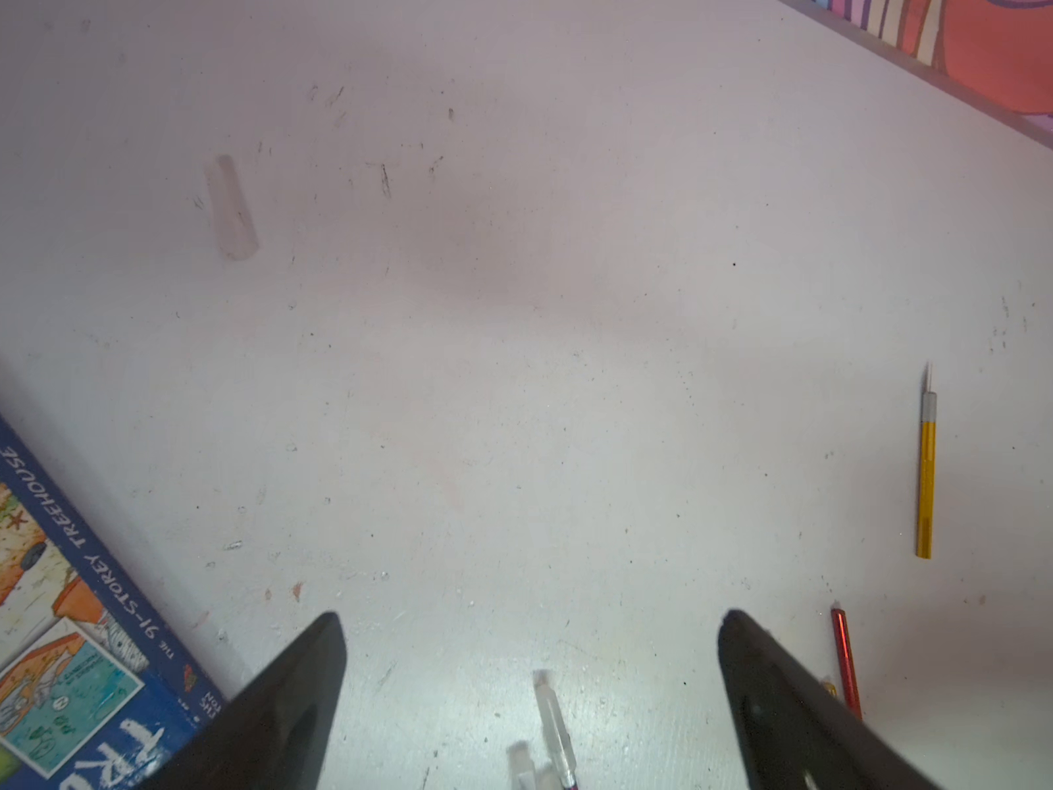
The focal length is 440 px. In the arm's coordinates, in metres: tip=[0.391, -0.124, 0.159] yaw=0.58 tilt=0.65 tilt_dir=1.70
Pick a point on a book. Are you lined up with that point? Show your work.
Book: at (52, 689)
Spot straight below the gripper: (444, 521)
Offset right in the image: about -0.144 m
Offset up in the image: about -0.045 m
Image right, in the arm's axes = (cos(yaw), sin(yaw)) = (cos(0.58), sin(0.58)) = (0.836, 0.548)
Image up, in the arm's axes = (-sin(yaw), cos(yaw)) = (-0.548, 0.836)
Move = offset right * image right + offset up * image up = -0.144 * (0.836, 0.548) + (-0.045) * (-0.548, 0.836) = (-0.096, -0.117) m
Target = tip + move = (0.391, -0.124) + (-0.096, -0.117) = (0.295, -0.241) m
Length of the move = sqrt((-0.096)^2 + (-0.117)^2) = 0.151 m
Lined up (within 0.02 m)? 0.151 >= 0.02, so no
